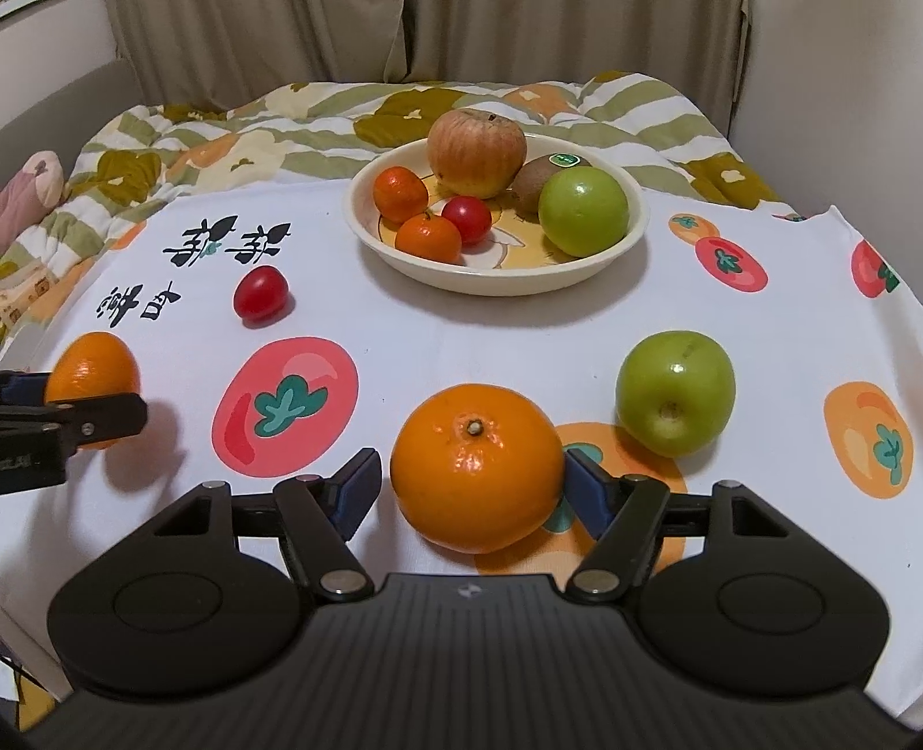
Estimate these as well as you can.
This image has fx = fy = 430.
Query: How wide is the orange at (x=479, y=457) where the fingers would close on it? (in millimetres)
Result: 53
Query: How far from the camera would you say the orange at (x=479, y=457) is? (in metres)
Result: 0.12
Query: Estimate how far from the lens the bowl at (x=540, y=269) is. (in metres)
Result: 0.20
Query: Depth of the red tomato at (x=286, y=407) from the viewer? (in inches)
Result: 8
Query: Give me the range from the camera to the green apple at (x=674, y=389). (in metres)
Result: 0.15
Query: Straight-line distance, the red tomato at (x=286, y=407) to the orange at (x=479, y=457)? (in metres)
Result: 0.12
